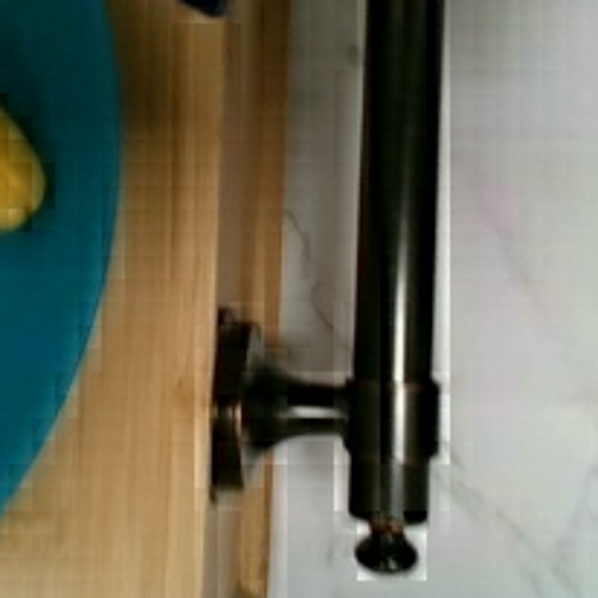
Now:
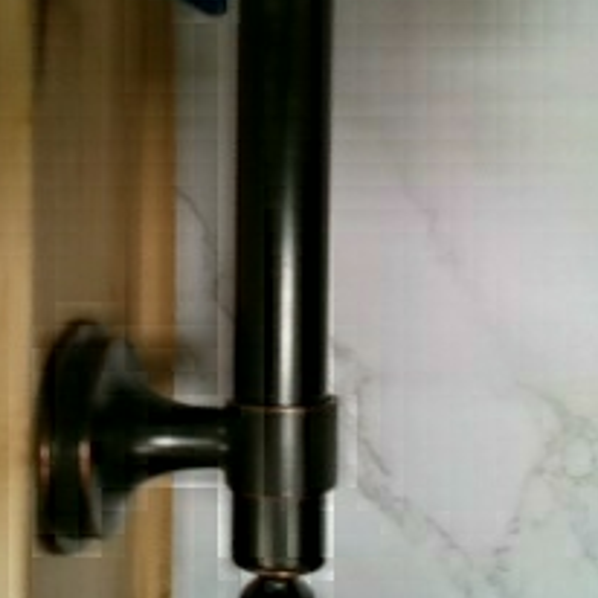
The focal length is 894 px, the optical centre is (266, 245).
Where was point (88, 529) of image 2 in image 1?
[238, 479]
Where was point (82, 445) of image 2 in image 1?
[237, 408]
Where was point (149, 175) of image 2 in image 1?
[263, 198]
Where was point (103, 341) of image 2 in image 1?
[246, 325]
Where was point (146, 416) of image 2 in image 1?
[282, 388]
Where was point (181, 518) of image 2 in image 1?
[276, 503]
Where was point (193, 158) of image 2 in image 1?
[296, 186]
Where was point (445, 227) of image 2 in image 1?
[518, 253]
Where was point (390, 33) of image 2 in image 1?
[472, 83]
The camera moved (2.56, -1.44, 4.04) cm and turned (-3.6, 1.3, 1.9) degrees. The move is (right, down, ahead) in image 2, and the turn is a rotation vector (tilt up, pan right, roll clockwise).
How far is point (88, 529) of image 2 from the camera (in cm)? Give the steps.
In image 1: (238, 479)
Lens distortion: small
With the camera's turn undone = (238, 479) rotated by (3.6, -1.3, -1.9) degrees = (225, 421)
Disparity in x = 225 - 88 = 137 px
Pixels from centre = 225 - 266 = -41 px
Depth = (focal length * move right - pixels from centre * move ahead) / disparity = (894 * 2.56 - (-41) * 4.04) / 137 = (2288.64 - (-165.64)) / 137 = 2454.28 / 137 = 17.9 cm
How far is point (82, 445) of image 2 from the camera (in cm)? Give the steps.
In image 1: (237, 408)
Lens distortion: small
With the camera's turn undone = (237, 408) rotated by (3.6, -1.3, -1.9) degrees = (221, 352)
Disparity in x = 221 - 82 = 139 px
Pixels from centre = 221 - 266 = -45 px
Depth = (focal length * move right - pixels from centre * move ahead) / disparity = (894 * 2.56 - (-45) * 4.04) / 139 = (2288.64 - (-181.8)) / 139 = 2470.44 / 139 = 17.8 cm
